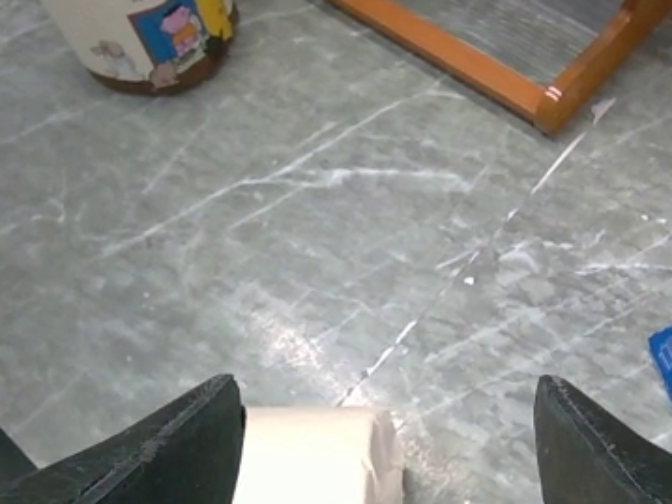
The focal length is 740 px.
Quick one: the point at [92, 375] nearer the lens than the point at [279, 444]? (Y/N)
N
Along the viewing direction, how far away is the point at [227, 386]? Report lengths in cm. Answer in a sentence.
The picture puts the point at [227, 386] at a depth of 13.8 centimetres.
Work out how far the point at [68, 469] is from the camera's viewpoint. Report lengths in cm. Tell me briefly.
The depth of the point at [68, 469] is 9.7 centimetres.
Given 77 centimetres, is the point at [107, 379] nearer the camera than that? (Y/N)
Y
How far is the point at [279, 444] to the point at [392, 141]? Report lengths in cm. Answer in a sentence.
The distance of the point at [279, 444] from the point at [392, 141] is about 26.1 centimetres.
